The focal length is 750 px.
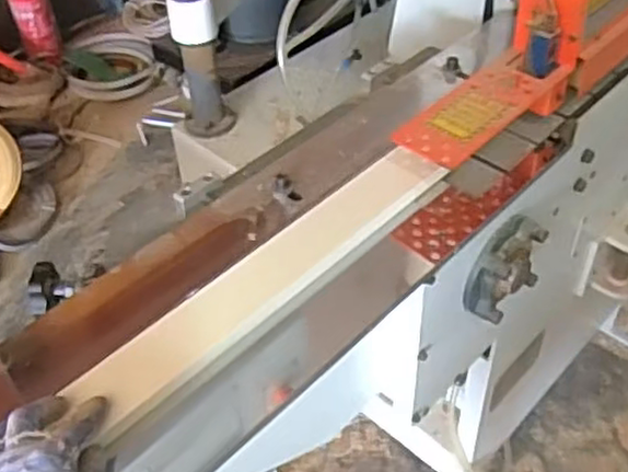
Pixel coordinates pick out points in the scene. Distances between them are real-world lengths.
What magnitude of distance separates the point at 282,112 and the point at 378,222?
74.8 cm

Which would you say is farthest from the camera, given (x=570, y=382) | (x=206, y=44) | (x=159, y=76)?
(x=159, y=76)

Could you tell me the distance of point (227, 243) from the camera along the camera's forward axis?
28.14 inches

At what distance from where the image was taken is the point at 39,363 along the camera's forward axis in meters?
0.62

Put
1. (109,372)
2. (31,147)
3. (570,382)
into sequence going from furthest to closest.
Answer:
1. (31,147)
2. (570,382)
3. (109,372)

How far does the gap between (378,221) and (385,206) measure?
0.066 ft

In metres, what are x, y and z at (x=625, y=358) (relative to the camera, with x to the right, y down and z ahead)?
(0.692, 0.272, 1.660)

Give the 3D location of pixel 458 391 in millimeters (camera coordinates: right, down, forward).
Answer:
(238, 254, 1232)

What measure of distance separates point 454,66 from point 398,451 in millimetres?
890

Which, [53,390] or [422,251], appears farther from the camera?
[422,251]

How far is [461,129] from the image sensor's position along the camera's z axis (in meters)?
0.76

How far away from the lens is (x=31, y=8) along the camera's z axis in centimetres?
252.6

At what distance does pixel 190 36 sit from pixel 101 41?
1.63m

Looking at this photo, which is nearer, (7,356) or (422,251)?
(7,356)

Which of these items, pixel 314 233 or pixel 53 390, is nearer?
pixel 53 390

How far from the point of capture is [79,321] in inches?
25.43

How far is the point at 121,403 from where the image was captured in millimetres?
591

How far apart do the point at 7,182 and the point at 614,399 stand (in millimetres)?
1636

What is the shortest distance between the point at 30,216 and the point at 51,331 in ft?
5.11

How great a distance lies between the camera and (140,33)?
271.2cm

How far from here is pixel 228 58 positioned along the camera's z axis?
2397 millimetres

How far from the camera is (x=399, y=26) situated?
124.9 centimetres

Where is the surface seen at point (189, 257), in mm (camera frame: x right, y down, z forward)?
(-116, 20, 703)
